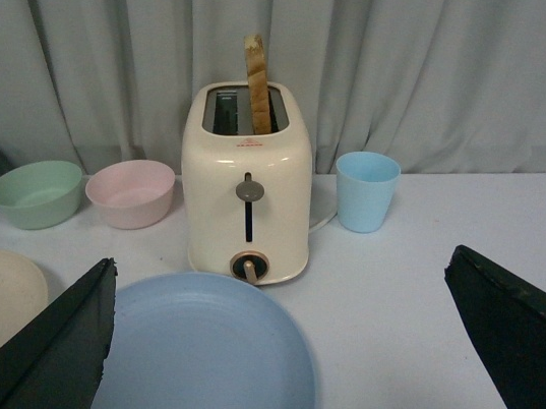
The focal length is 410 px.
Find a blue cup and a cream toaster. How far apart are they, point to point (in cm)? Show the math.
Blue cup: at (364, 194), depth ≈ 47.5 cm
Cream toaster: at (246, 180), depth ≈ 35.3 cm
Difference across the image ≈ 14.4 cm
Depth difference = 47.5 − 35.3 = 12.2 cm
Distance = √(difference across the image² + depth difference²) = √(14.4² + 12.2²) = 18.9 cm
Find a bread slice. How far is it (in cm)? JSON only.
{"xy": [255, 60], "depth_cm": 40.1}
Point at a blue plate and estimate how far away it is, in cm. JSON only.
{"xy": [201, 340], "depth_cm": 37.4}
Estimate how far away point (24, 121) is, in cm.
57.0
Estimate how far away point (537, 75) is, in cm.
51.9
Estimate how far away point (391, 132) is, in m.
0.57
